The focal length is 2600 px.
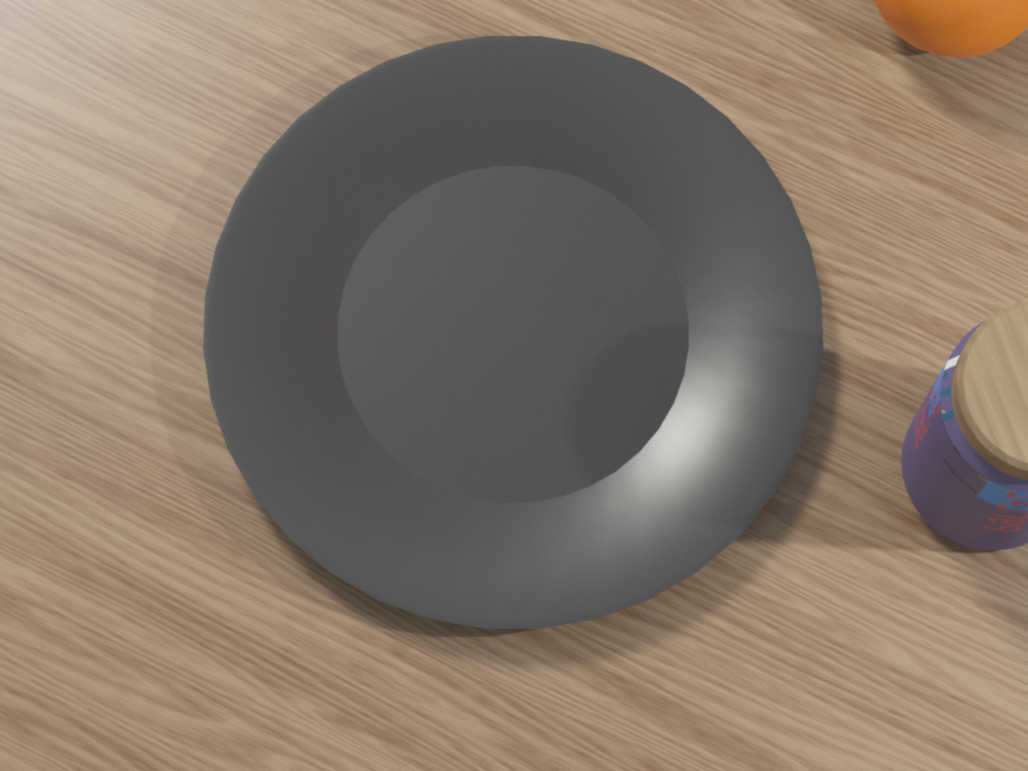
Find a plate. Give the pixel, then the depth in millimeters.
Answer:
(513, 331), 975 millimeters

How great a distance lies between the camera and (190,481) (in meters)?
0.963

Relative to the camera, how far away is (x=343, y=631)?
948 millimetres

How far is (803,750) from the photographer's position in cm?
93.7

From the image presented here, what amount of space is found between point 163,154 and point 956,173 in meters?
0.304

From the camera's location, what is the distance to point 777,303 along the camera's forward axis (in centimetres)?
96.8

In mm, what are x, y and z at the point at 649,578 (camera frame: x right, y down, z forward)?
(49, 70, 939)

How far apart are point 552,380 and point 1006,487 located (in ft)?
0.612

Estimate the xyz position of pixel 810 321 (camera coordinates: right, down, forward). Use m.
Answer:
(0.110, -0.024, 0.964)

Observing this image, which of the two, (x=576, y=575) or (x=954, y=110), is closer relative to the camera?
(x=576, y=575)

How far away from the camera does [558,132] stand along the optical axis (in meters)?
0.991

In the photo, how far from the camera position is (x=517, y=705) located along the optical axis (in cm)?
94.1

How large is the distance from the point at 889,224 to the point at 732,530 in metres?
0.139

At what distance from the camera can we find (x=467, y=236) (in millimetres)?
985

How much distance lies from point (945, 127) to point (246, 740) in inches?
13.90

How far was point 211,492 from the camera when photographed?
962 millimetres
